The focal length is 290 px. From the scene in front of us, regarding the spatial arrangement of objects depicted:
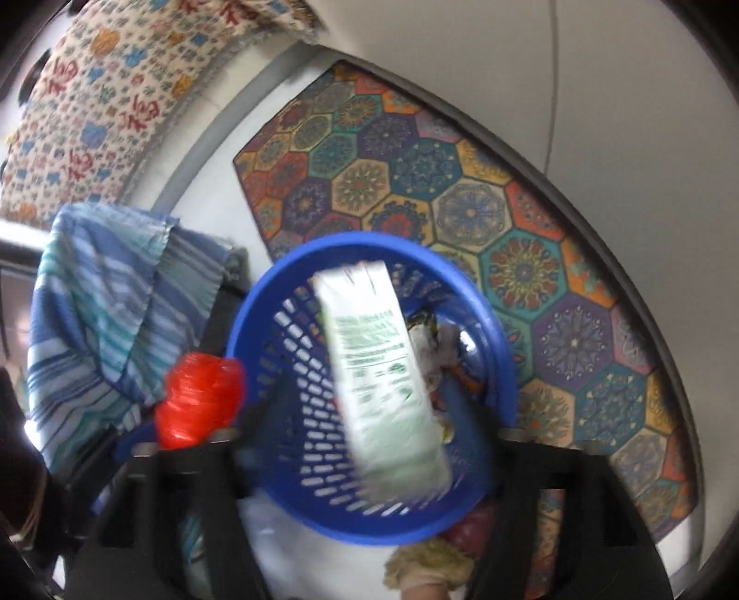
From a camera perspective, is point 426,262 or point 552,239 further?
point 552,239

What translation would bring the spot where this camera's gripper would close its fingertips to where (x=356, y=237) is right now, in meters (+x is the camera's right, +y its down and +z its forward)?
(-0.009, -0.088, 0.081)

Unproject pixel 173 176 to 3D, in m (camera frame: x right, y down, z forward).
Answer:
(-0.705, -0.469, 0.783)

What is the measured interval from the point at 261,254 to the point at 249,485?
60.3cm

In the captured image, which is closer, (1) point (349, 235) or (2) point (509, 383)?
(2) point (509, 383)

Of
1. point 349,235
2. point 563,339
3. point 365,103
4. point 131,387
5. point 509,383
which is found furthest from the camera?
point 365,103

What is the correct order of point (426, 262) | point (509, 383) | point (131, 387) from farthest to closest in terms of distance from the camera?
point (131, 387) → point (426, 262) → point (509, 383)

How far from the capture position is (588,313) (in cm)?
32.3

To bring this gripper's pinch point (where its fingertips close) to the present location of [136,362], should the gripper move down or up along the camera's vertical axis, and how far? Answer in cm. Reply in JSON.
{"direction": "down", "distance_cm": 3.1}

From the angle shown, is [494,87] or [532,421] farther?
[532,421]

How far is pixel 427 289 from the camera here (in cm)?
29.4

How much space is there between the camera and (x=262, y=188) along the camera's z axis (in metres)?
0.654

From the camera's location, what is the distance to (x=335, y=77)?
624mm

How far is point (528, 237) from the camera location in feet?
1.240

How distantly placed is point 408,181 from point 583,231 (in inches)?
12.38

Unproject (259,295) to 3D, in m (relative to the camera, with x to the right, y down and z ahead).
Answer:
(-0.098, -0.009, 0.246)

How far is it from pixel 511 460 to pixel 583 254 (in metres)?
0.407

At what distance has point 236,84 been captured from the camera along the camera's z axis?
0.642 metres

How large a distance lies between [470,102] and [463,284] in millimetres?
308

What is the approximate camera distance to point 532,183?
347 mm

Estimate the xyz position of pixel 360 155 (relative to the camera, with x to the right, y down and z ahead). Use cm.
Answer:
(-1.2, -31.1, 53.5)

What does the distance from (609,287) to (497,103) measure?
0.305 metres

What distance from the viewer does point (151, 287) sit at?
1.022 feet

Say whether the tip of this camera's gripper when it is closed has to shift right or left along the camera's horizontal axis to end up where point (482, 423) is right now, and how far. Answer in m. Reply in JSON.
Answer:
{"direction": "right", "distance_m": 0.041}

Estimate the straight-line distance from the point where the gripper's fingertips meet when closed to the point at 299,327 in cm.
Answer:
20.1

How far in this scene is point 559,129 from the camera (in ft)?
0.617

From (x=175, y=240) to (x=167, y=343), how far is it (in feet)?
0.727
